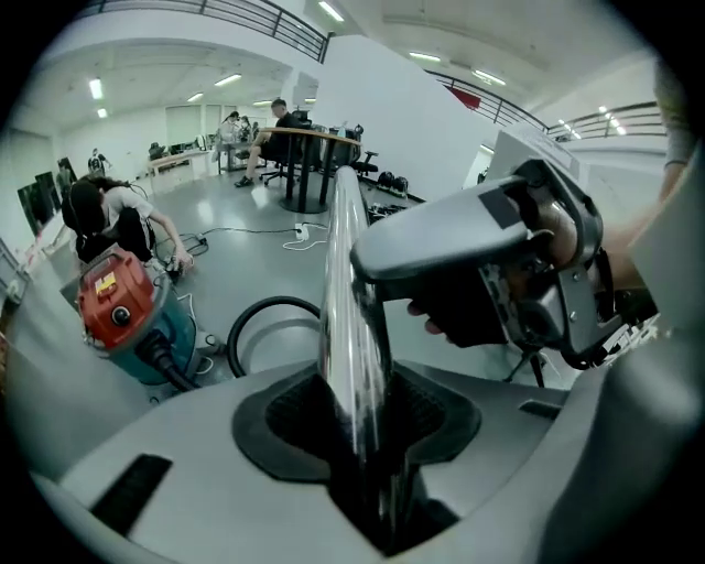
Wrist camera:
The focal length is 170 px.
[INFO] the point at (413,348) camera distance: 30.3 in
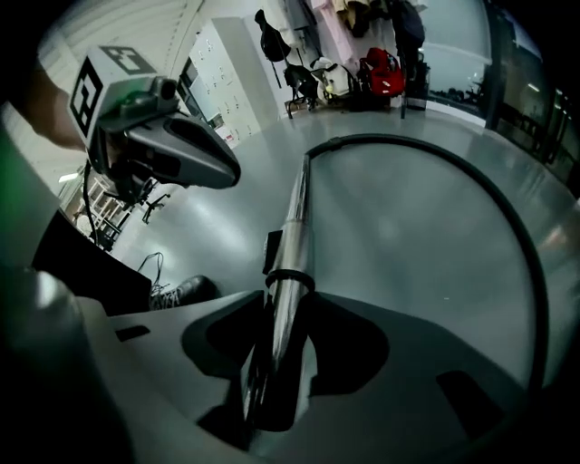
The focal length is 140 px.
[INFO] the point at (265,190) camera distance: 18.9 in
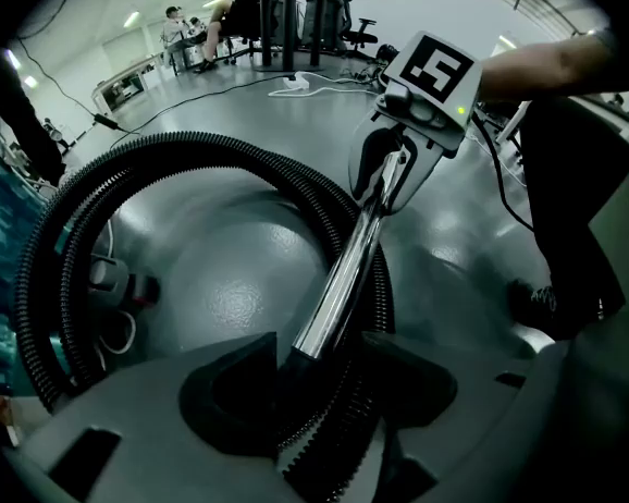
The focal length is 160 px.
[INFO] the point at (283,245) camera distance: 9.6 in
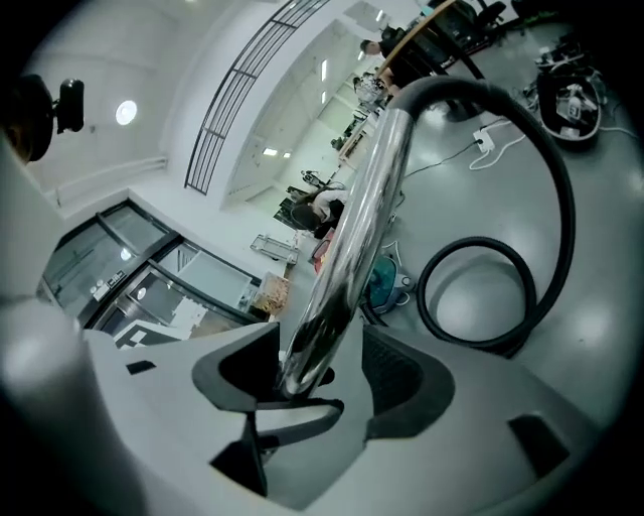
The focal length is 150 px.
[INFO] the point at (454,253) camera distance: 21.7 in
